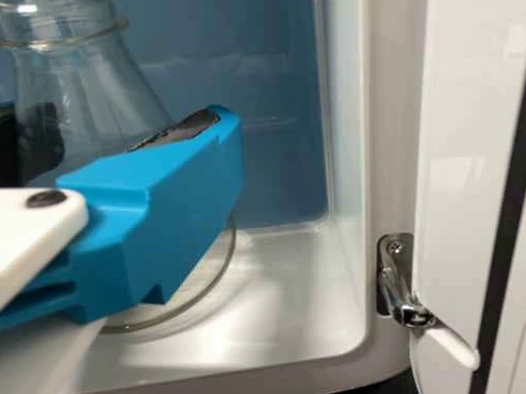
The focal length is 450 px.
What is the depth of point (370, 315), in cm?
16.2
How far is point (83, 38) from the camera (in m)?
0.150
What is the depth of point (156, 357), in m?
0.172
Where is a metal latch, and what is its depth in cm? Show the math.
Position in the image: (396, 303)
Endpoints: (384, 236), (411, 327)
Span in pixels = √((411 - 384)² + (327 - 236)²) = 95 px
Actual span ≈ 2.9 cm
Depth = focal length · actual span / span in pixels = 450 · 2.9 / 95 = 13.7 cm
